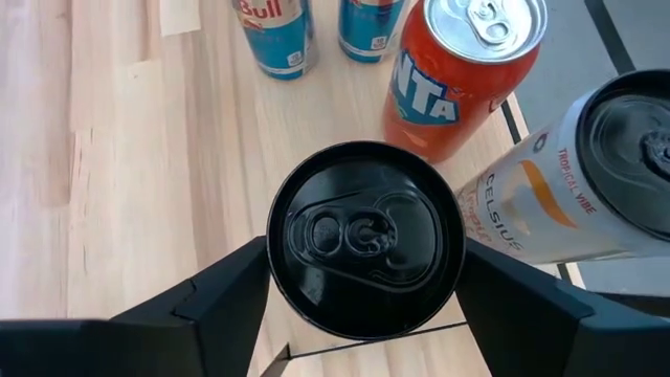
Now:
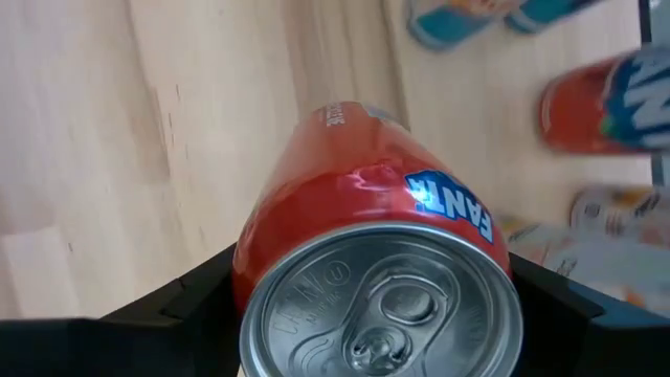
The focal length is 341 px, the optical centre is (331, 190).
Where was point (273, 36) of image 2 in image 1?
[174, 90]
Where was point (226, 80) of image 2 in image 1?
[131, 124]
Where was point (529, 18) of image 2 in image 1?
[355, 47]
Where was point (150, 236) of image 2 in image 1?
[38, 255]
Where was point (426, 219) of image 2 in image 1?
moved
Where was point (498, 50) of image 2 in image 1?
[344, 79]
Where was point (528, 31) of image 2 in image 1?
[366, 61]
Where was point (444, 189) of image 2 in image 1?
moved
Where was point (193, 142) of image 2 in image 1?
[94, 173]
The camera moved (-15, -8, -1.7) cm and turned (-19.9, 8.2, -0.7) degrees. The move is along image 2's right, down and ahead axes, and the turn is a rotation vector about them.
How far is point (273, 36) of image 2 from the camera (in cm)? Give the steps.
In image 1: (174, 90)
Lens distortion: small
Corrected for the turn = (174, 90) rotated by (19.9, -8.2, 0.7) degrees = (72, -82)
Shift in x = 72 - 273 = -201 px
Pixels from centre = 72 - 331 = -259 px
Depth = (focal length × move right - pixels from centre × move ahead) / shift = (341 × (-15) - (-259) × (-1.7)) / (-201) = (-5115 - 440.3) / (-201) = -5555.3 / (-201) = 27.6 cm
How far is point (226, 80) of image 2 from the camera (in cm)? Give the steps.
In image 1: (131, 124)
Lens distortion: small
Corrected for the turn = (131, 124) rotated by (19.9, -8.2, 0.7) degrees = (21, -35)
Shift in x = 21 - 226 = -205 px
Pixels from centre = 21 - 331 = -310 px
Depth = (focal length × move right - pixels from centre × move ahead) / shift = (341 × (-15) - (-310) × (-1.7)) / (-205) = (-5115 - 527) / (-205) = -5642 / (-205) = 27.5 cm
